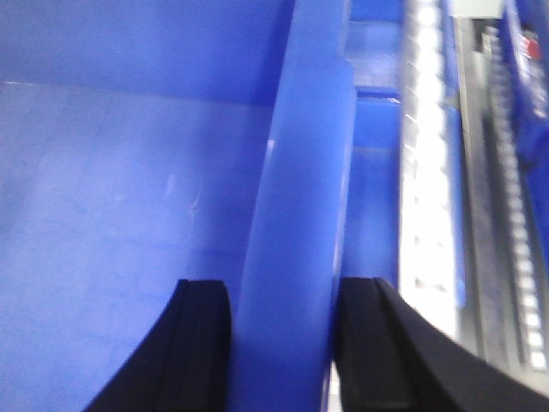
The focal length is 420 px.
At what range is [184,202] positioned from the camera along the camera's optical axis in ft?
0.936

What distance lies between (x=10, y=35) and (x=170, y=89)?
10.3 cm

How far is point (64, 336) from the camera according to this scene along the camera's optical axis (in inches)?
10.14

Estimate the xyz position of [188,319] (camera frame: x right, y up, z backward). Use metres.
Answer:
(-0.018, -0.027, -0.090)

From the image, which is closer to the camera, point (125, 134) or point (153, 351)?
point (153, 351)

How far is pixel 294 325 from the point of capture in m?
0.094

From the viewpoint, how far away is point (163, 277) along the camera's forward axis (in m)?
0.265

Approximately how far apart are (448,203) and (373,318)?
31.9 centimetres

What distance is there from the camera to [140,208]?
0.936 feet

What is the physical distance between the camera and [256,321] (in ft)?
0.307

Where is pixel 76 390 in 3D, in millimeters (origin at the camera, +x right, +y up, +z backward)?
(-113, -113, -245)

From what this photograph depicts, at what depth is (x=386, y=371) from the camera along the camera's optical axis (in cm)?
7.7

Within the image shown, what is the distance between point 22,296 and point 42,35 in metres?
0.165

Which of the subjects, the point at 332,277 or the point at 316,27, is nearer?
the point at 332,277

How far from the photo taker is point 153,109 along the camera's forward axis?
0.313 metres

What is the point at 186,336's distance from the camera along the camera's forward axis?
85mm

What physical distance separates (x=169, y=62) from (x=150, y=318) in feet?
0.533

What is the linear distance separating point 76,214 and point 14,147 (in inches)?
3.08

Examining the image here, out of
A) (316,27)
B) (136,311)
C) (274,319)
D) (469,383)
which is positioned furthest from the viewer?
(136,311)

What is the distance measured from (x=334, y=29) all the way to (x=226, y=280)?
17.2cm

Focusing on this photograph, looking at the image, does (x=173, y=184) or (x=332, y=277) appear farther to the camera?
(x=173, y=184)

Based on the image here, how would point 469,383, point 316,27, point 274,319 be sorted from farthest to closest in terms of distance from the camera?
point 316,27 → point 274,319 → point 469,383

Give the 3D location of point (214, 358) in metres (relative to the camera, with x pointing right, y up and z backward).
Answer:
(-0.011, -0.031, -0.080)
